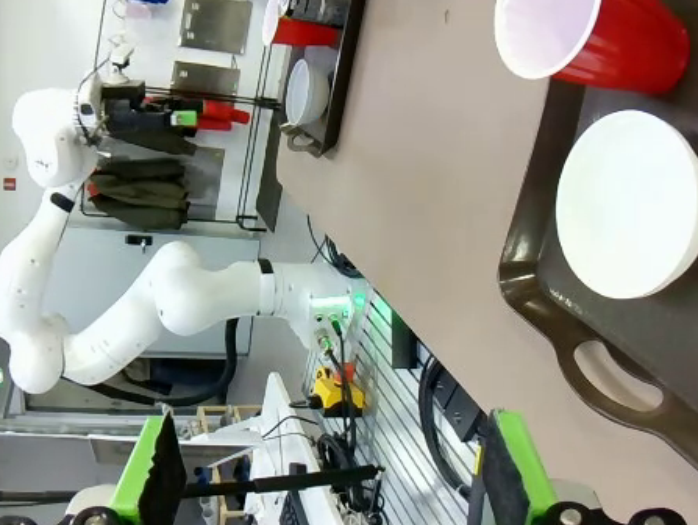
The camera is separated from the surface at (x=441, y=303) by 23.6 in.
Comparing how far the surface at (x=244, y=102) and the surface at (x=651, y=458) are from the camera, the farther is the surface at (x=244, y=102).
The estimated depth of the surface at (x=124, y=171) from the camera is 162.8 in.
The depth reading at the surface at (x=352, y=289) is 44.0 in.
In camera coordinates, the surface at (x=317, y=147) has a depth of 36.7 in.
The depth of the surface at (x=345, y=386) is 42.0 in.
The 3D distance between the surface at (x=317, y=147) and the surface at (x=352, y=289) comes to 12.3 in.
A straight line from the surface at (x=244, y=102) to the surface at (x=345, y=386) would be 152.6 in long.
